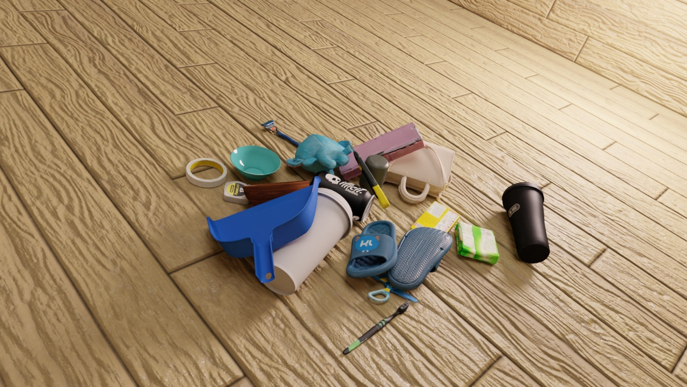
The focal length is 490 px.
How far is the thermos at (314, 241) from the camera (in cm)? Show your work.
Edge pixels: (341, 196), (274, 292)
Real span across the view ≈ 23.7 cm
Span in pixels = √((341 − 274)² + (292 − 196)²) = 117 px
Depth = focal length × real span / span in pixels = 490 × 23.7 / 117 = 99.3 cm
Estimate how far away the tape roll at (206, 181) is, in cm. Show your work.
Edge pixels: (185, 172), (227, 172)
Real span across the view ≈ 9.9 cm
Span in pixels = 227 − 185 = 42 px
Depth = focal length × real span / span in pixels = 490 × 9.9 / 42 = 115.5 cm
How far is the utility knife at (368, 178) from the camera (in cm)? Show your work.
Edge pixels: (352, 148), (387, 208)
Real span across the view ≈ 16.5 cm
Span in pixels = √((387 − 352)² + (208 − 148)²) = 69 px
Depth = focal length × real span / span in pixels = 490 × 16.5 / 69 = 117.2 cm
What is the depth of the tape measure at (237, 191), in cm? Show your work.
Edge pixels: (223, 198), (247, 198)
Real span across the view ≈ 5.6 cm
Span in pixels = 247 − 223 = 24 px
Depth = focal length × real span / span in pixels = 490 × 5.6 / 24 = 114.3 cm
